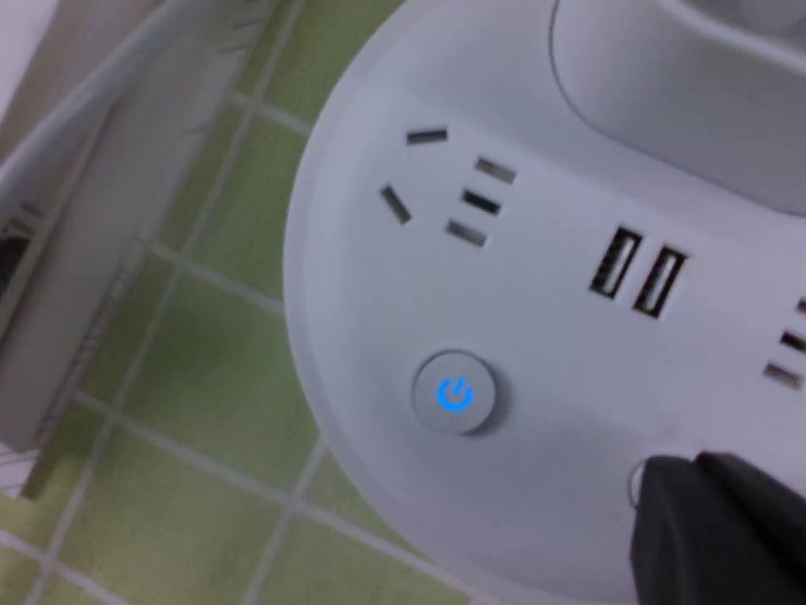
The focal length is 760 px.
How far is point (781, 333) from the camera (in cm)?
14.4
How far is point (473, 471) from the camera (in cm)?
15.0
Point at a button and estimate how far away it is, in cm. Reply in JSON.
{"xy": [452, 381], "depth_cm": 14.8}
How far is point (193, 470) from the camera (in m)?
0.183
